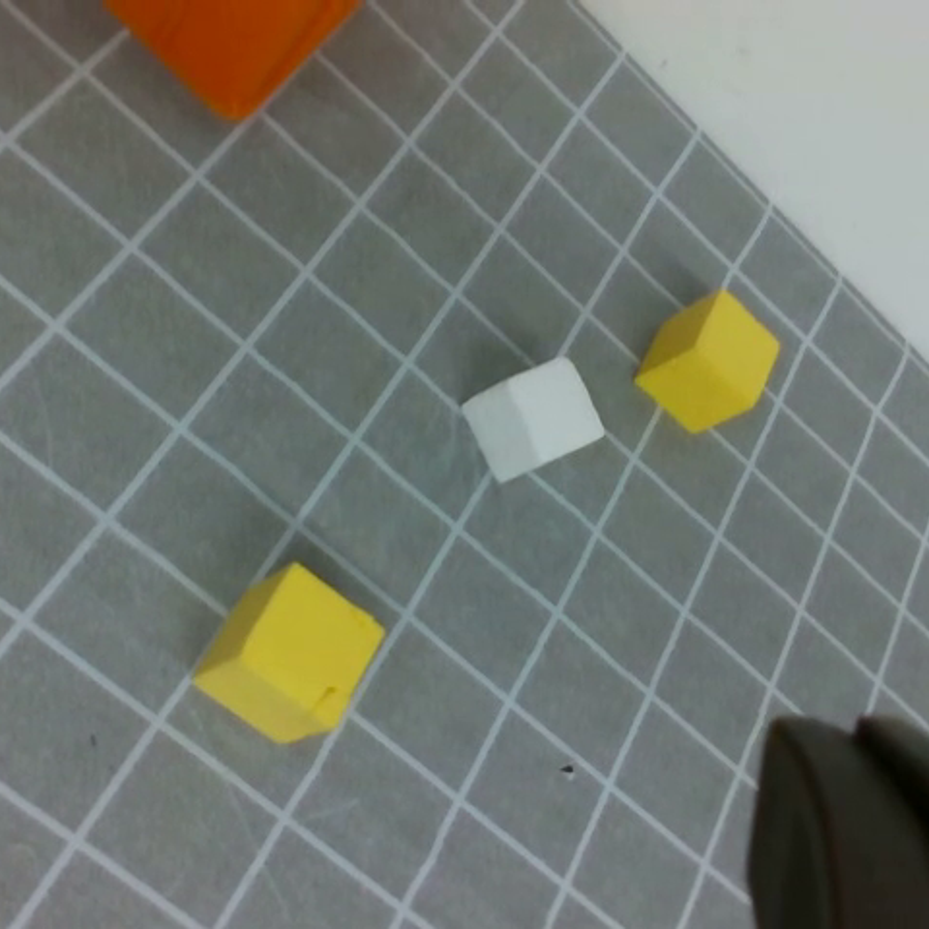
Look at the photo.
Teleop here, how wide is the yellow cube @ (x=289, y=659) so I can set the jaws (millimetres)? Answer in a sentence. The estimated width of the yellow cube @ (x=289, y=659) is 44 millimeters.
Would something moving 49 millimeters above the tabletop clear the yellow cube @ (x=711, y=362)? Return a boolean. True
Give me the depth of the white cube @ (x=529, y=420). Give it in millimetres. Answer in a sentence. Relative to the camera, the white cube @ (x=529, y=420) sits at a depth of 406 millimeters.
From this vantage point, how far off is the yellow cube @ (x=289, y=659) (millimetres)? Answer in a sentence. The estimated depth of the yellow cube @ (x=289, y=659) from the camera is 327 millimeters.
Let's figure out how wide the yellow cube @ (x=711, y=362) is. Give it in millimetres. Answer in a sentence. Measured across, the yellow cube @ (x=711, y=362) comes to 50 millimeters.
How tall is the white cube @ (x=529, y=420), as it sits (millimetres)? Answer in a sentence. In this pose, the height of the white cube @ (x=529, y=420) is 29 millimeters.
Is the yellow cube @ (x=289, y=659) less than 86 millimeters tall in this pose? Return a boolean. True
